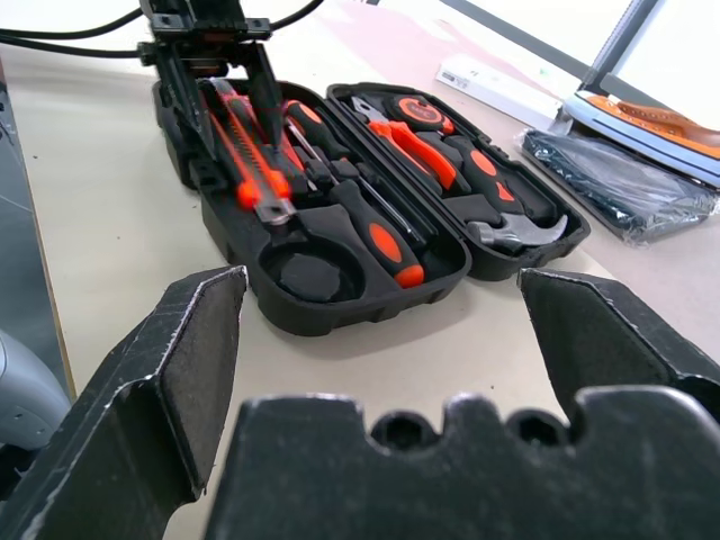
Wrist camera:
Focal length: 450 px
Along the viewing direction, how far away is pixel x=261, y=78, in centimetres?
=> About 30.2 centimetres.
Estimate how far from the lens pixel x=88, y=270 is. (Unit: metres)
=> The camera is 0.217 metres from pixel x=88, y=270.
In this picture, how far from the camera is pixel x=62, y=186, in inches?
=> Approximately 9.9 inches.
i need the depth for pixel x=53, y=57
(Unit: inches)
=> I'd estimate 13.7 inches.
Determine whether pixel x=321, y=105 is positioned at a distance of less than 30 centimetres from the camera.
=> Nope.
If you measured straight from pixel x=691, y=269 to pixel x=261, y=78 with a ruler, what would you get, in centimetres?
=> Around 43.0 centimetres, point to point.
